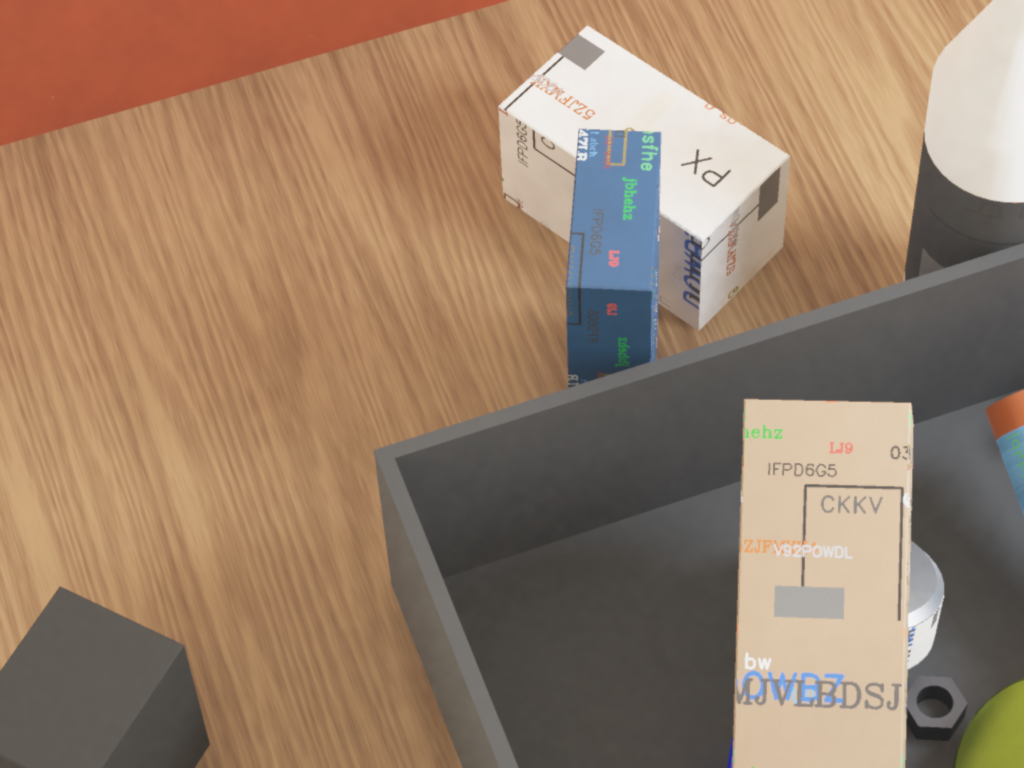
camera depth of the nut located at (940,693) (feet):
4
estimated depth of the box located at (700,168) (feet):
5
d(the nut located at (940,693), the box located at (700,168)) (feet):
1
